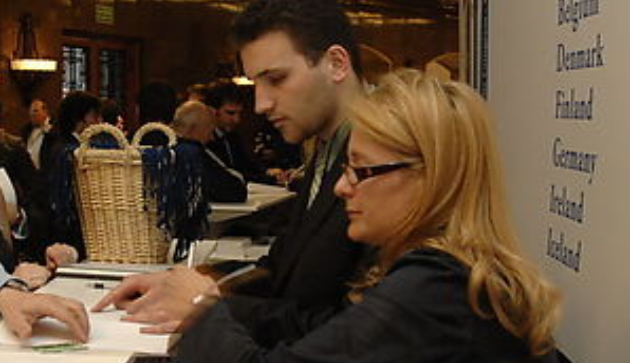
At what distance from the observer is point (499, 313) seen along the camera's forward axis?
143 centimetres

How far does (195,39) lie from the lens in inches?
589

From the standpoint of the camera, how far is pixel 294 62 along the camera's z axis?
2296 millimetres

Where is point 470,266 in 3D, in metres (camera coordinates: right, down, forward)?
(0.20, 0.11, 1.45)

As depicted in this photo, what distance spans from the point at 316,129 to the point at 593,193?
1.83 feet

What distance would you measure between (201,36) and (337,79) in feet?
42.7

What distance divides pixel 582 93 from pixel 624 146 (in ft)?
1.04

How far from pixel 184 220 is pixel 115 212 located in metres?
0.20

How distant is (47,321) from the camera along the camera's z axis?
6.74 ft

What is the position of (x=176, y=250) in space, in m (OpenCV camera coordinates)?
(-0.37, 0.18, 2.96)

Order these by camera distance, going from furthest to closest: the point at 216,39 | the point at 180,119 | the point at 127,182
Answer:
1. the point at 216,39
2. the point at 180,119
3. the point at 127,182

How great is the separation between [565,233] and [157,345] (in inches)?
34.8

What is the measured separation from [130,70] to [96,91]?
2.96ft

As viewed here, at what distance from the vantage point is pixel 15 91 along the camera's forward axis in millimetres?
11349

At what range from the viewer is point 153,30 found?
1413 cm

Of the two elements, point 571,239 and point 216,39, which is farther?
point 216,39

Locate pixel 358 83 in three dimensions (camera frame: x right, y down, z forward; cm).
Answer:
(9, -21, 237)

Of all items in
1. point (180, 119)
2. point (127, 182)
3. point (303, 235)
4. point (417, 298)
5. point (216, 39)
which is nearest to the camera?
point (417, 298)

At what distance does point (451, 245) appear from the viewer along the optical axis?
1.47 meters

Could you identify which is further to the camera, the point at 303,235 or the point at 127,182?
the point at 127,182

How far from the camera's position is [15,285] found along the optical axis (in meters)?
2.13

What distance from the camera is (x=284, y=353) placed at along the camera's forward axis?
142 cm
